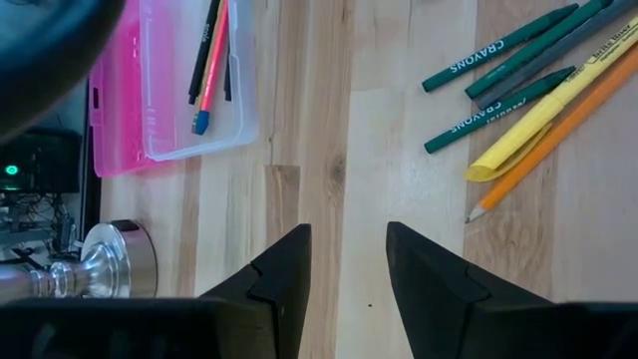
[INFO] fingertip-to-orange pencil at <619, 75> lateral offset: Right by 142 mm.
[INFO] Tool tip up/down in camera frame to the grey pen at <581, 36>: Up.
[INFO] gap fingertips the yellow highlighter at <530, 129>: 137 mm.
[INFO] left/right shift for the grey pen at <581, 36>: Right by 130 mm.
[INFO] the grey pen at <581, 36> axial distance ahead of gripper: 93 mm.
